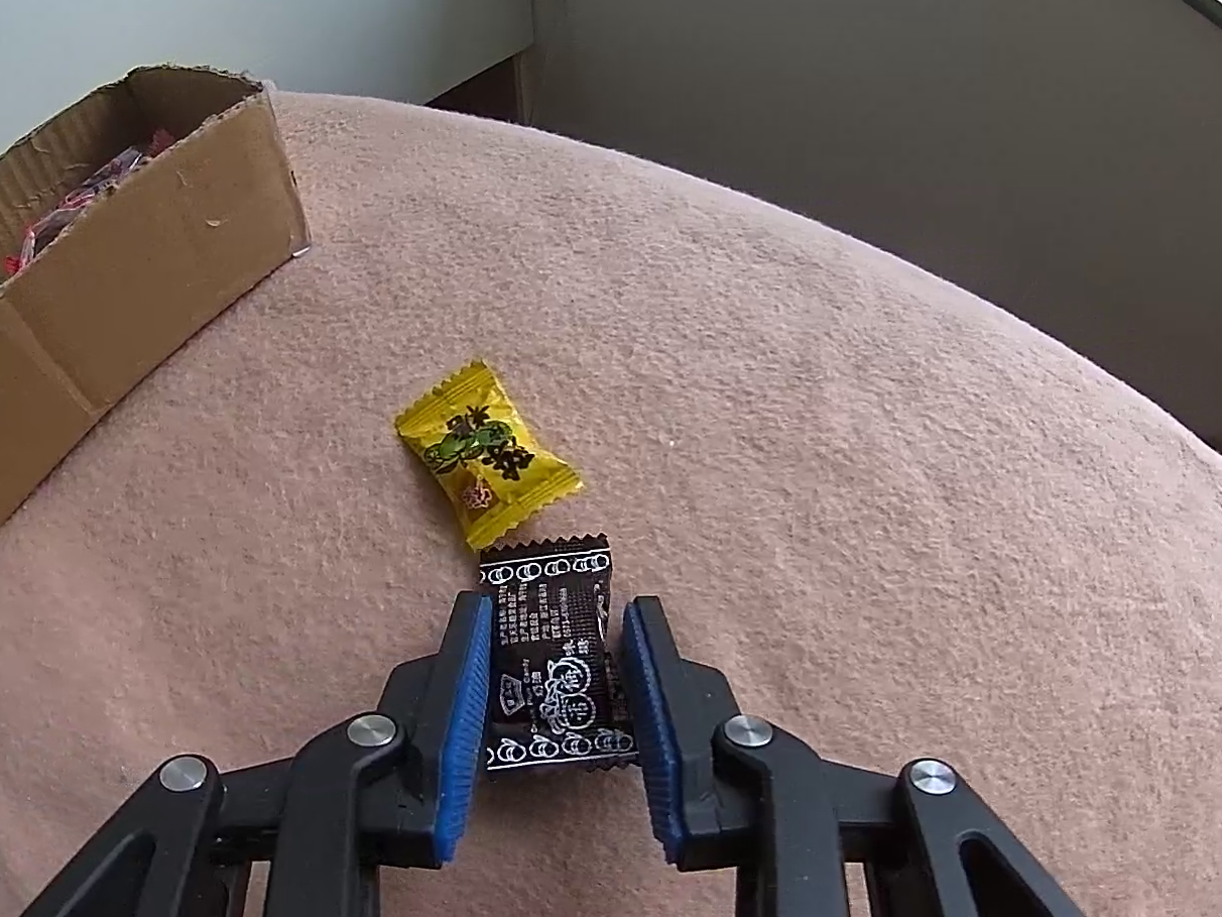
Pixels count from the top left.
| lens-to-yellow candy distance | 14.8 centimeters |
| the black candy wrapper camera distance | 11.2 centimeters |
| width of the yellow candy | 2.4 centimeters |
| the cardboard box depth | 15.7 centimeters |
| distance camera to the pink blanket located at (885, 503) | 13.8 centimeters |
